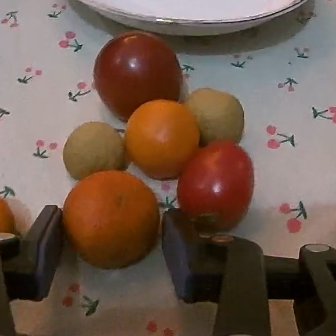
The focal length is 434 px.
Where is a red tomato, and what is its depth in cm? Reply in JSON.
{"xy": [216, 184], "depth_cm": 15.5}
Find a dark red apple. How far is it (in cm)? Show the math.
Pixel: (137, 73)
Endpoints: (94, 89), (177, 57)
Span in pixels = √((177 - 94)² + (89 - 57)²) = 89 px
Physical span ≈ 4.0 cm
Depth = focal length · physical span / span in pixels = 434 · 4.0 / 89 = 19.5 cm
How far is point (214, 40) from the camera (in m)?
0.248
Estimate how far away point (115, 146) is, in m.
0.177
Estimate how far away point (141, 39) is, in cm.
19.2
